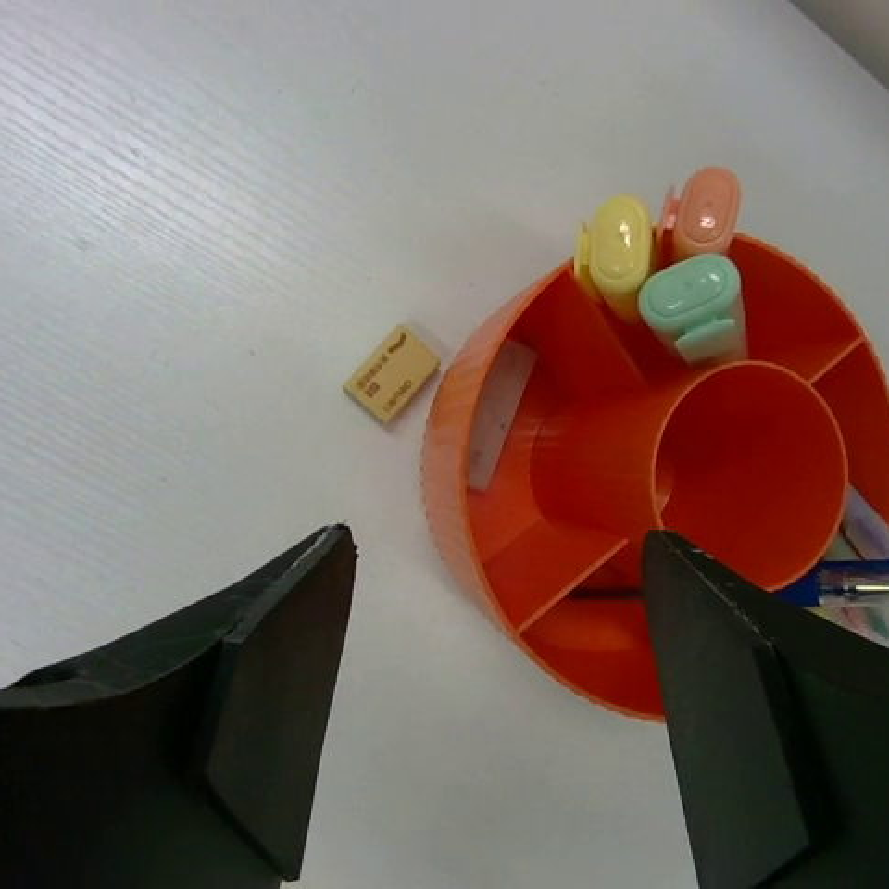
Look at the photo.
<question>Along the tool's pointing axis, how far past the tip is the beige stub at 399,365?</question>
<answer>About 12.3 cm.</answer>
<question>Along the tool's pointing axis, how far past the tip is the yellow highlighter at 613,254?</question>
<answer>About 6.5 cm.</answer>
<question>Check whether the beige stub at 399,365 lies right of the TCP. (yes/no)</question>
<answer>No.</answer>
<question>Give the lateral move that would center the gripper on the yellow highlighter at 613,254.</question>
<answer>2.8 cm right.</answer>
